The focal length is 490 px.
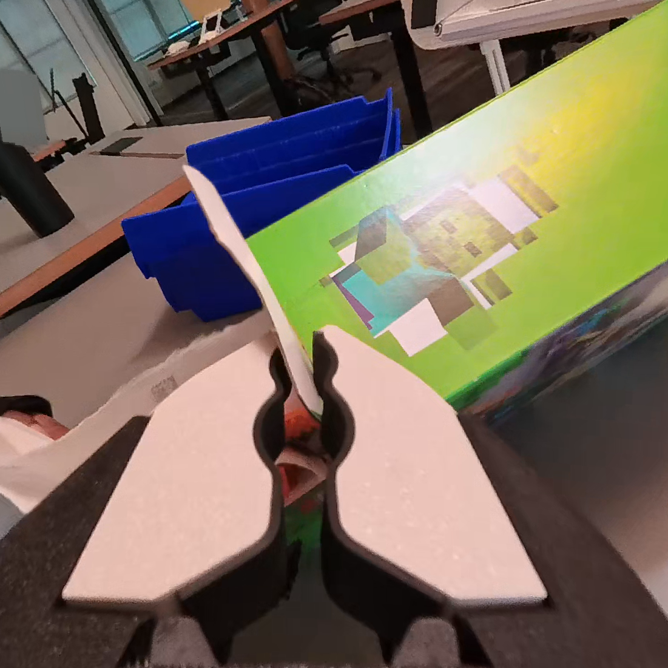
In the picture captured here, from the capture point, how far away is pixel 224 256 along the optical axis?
0.53m

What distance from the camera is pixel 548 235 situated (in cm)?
16.8

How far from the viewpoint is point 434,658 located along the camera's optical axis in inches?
2.16

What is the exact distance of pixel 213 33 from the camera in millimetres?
3254

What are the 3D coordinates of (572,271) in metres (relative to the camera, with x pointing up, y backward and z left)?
(0.019, -0.162, -0.074)

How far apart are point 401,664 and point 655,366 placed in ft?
1.13

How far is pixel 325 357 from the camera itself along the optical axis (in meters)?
0.12

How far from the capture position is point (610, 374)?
0.34 meters

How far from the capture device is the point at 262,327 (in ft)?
0.61

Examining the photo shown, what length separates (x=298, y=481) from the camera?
0.17m

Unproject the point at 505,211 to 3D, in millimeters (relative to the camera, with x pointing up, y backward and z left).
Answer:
(40, -173, -57)

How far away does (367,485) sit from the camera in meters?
0.08

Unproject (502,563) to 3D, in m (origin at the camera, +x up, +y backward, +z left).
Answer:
(-0.032, -0.067, -0.023)
